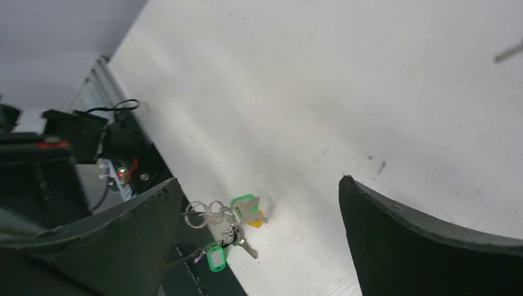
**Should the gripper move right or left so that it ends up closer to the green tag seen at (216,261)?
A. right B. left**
B.

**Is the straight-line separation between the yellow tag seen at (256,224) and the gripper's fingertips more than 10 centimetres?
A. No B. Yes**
B.

